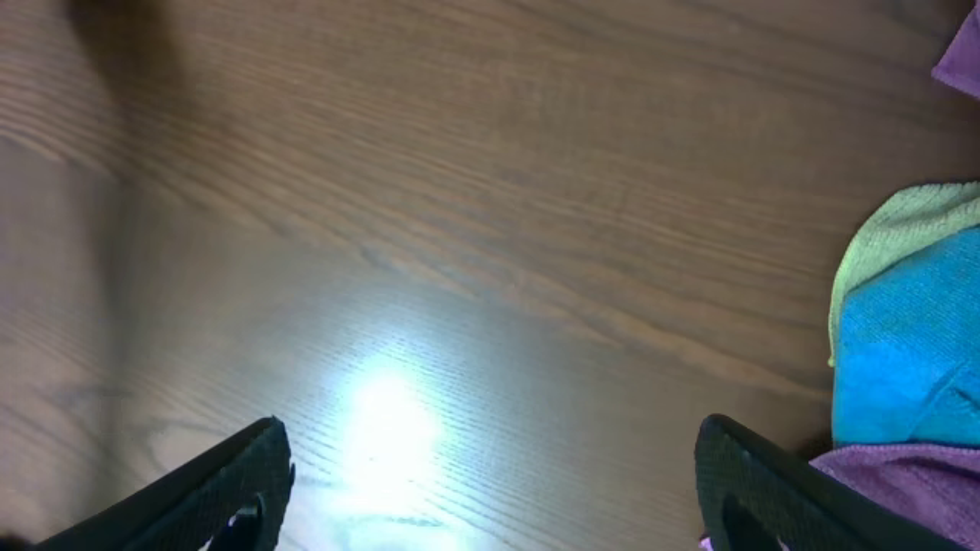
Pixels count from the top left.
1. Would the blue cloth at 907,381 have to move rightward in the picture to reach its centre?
No
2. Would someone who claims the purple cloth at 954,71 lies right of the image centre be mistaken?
No
